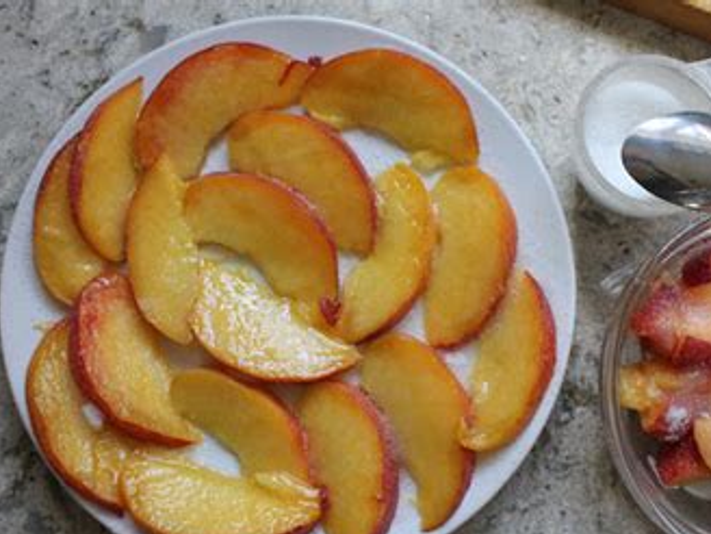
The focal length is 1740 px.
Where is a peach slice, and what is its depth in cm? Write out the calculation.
Location: (215, 509)
Edge pixels: (120, 489), (313, 526)
Apparent size = sqrt((313 - 120)^2 + (526 - 489)^2) = 197 px
Real size: about 6.9 cm
Depth = focal length * real size / apparent size = 1740 * 6.9 / 197 = 60.9 cm
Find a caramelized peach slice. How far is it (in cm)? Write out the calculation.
Location: (421, 420)
Edge pixels: (393, 335), (449, 517)
Apparent size = sqrt((449 - 393)^2 + (517 - 335)^2) = 190 px
Real size: about 6.7 cm
Depth = focal length * real size / apparent size = 1740 * 6.7 / 190 = 61.4 cm
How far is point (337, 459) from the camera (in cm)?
61.2
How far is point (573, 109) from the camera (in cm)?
66.8
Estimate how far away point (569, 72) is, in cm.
67.1
